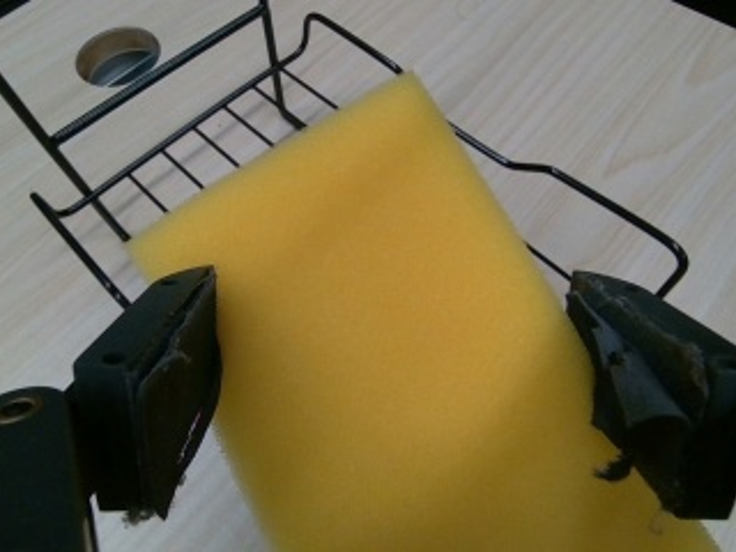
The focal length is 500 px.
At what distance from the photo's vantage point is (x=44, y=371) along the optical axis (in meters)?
0.204

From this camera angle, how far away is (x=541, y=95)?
275mm

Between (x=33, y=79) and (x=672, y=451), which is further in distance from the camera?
(x=33, y=79)

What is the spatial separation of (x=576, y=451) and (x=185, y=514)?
153 millimetres

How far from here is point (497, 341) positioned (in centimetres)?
9.4

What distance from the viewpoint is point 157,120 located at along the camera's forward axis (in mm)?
263

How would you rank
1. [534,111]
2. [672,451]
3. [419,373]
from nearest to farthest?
[672,451] < [419,373] < [534,111]

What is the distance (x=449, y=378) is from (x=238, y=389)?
0.130 ft

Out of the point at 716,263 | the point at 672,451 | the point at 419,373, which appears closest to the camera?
the point at 672,451

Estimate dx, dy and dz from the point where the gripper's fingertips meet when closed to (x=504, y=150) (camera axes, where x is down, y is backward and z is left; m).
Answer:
(-0.072, -0.144, -0.065)

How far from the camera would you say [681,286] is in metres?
0.226

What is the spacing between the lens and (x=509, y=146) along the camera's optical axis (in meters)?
0.259

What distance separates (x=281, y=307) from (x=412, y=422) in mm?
32

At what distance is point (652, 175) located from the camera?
0.828 feet

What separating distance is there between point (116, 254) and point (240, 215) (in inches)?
6.16

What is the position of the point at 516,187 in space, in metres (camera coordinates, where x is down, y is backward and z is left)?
(-0.043, -0.247, -0.072)

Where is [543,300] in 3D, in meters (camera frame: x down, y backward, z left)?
(0.005, -0.098, -0.034)

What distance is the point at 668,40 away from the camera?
0.972 feet

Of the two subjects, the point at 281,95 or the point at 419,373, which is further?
the point at 281,95

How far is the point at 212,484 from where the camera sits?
0.188 metres

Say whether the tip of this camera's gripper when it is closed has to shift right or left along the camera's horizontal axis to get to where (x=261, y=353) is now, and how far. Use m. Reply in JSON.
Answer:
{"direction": "left", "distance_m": 0.025}

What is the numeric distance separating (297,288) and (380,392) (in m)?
0.025

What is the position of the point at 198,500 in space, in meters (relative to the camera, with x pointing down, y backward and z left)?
(0.085, -0.185, 0.064)

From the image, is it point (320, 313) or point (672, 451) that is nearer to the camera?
point (672, 451)

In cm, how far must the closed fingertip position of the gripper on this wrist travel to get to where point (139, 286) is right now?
15.3

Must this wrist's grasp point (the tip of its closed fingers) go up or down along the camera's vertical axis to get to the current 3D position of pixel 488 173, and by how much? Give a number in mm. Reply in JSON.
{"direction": "up", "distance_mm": 59}

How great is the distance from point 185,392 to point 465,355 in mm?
50
